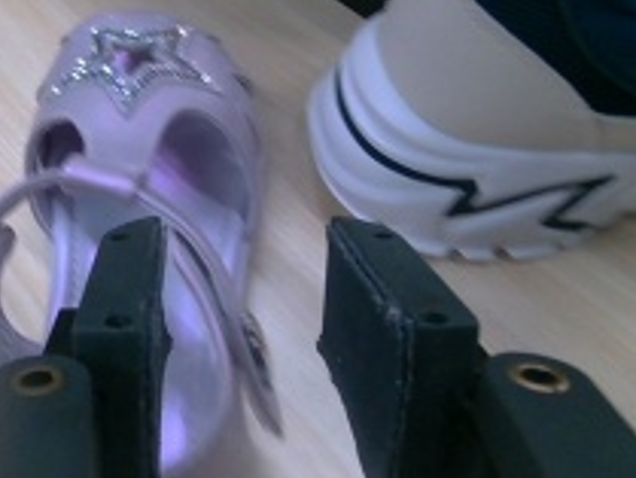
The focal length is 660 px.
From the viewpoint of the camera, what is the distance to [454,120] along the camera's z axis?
17.6 cm

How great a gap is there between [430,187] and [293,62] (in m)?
0.092

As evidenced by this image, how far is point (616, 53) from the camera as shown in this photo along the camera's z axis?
0.504ft

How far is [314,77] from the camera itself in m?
0.247

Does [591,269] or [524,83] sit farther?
[591,269]

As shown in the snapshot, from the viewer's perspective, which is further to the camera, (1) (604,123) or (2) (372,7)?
(2) (372,7)

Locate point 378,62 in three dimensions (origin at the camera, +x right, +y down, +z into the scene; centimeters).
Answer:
(1.6, -4.8, 18.6)

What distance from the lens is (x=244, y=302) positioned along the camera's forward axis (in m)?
0.191

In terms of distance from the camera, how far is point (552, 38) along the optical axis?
6.07 inches

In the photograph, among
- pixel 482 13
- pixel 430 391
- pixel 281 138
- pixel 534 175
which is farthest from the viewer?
pixel 281 138

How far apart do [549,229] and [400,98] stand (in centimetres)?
5.7

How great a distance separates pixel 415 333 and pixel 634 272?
152mm

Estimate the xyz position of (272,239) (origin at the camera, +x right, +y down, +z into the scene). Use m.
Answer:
(-0.015, 0.000, 0.205)

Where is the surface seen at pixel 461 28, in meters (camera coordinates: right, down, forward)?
(0.032, -0.049, 0.162)

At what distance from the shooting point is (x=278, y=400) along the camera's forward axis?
0.576 ft

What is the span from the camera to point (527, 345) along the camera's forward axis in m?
0.190

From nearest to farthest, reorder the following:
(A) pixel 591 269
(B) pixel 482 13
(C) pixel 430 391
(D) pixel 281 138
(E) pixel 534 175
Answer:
(C) pixel 430 391
(B) pixel 482 13
(E) pixel 534 175
(A) pixel 591 269
(D) pixel 281 138

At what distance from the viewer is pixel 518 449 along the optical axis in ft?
0.217

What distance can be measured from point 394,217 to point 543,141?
4.3 cm

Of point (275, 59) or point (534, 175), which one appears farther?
point (275, 59)

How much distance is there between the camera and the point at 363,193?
0.638 ft

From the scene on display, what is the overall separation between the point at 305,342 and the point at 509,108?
0.259 feet
